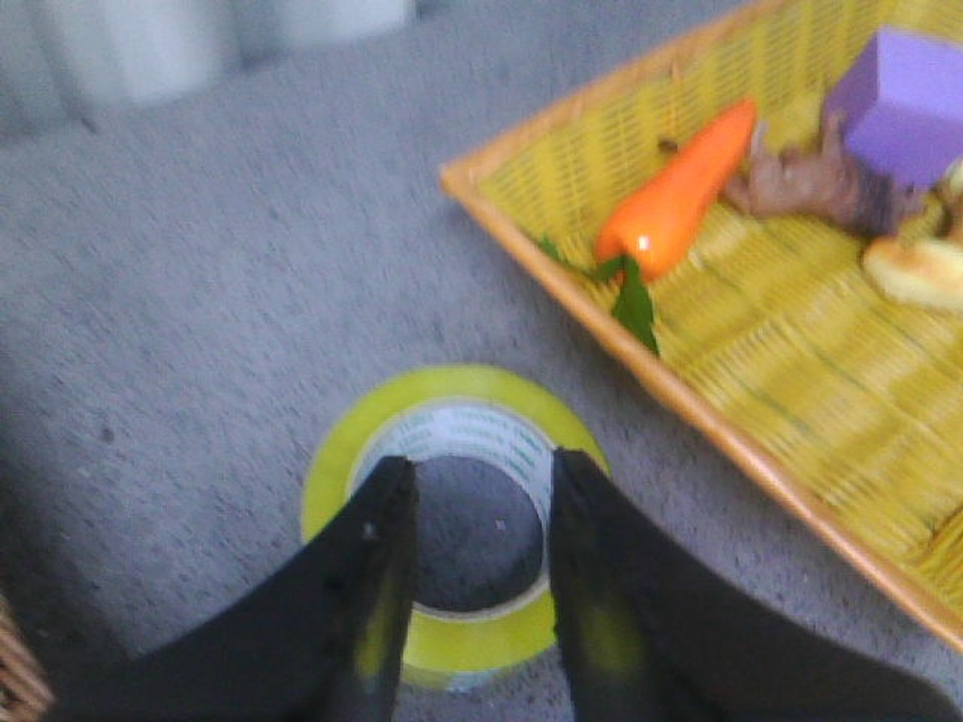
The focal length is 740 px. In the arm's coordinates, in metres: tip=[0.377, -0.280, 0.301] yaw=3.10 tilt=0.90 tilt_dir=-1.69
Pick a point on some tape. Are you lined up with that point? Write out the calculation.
Tape: pixel (453, 385)
Where the gripper would land if lowered vertically: (417, 656)
Gap right in the image ≈ 0.007 m
Gap up in the image ≈ 0.095 m
Image right, in the arm's axes = (cos(yaw), sin(yaw)) = (cos(3.10), sin(3.10)) = (-0.999, 0.042)
Image up, in the arm's axes = (-sin(yaw), cos(yaw)) = (-0.042, -0.999)
Move = gap right × image right + gap up × image up = 0.007 × (-0.999, 0.042) + 0.095 × (-0.042, -0.999) = (-0.011, -0.095) m
Goal = tip + move = (0.377, -0.280) + (-0.011, -0.095) = (0.366, -0.375) m
Length of the move = √((-0.011)² + (-0.095)²) = 0.096 m
Lined up (within 0.02 m)? 0.096 ≥ 0.02, so no
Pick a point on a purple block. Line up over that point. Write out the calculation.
Purple block: pixel (902, 107)
Where the gripper would land if lowered vertically: (417, 656)
Gap right in the image ≈ 0.230 m
Gap up in the image ≈ 0.267 m
Image right, in the arm's axes = (cos(yaw), sin(yaw)) = (cos(3.10), sin(3.10)) = (-0.999, 0.042)
Image up, in the arm's axes = (-sin(yaw), cos(yaw)) = (-0.042, -0.999)
Move = gap right × image right + gap up × image up = 0.230 × (-0.999, 0.042) + 0.267 × (-0.042, -0.999) = (-0.241, -0.257) m
Goal = tip + move = (0.377, -0.280) + (-0.241, -0.257) = (0.136, -0.537) m
Length of the move = √((-0.241)² + (-0.257)²) = 0.352 m
Lined up before moving (within 0.02 m)? 0.352 ≥ 0.02, so no
